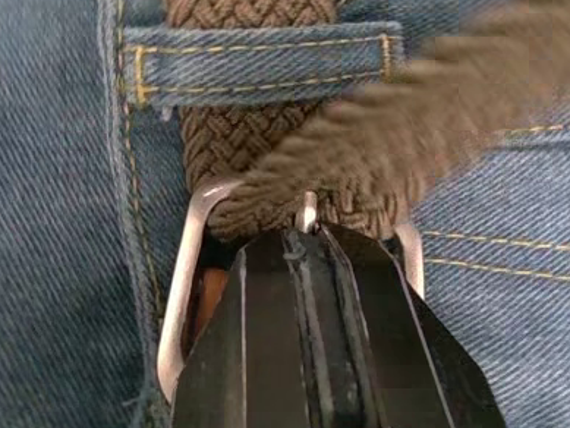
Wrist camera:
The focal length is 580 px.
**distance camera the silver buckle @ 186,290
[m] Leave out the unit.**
0.088

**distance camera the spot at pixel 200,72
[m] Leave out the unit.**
0.099

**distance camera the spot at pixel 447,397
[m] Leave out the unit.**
0.060

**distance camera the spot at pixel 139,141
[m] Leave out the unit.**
0.102

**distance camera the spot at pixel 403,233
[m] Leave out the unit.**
0.095

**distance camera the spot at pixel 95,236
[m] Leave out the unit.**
0.101

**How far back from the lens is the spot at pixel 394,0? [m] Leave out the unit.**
0.108

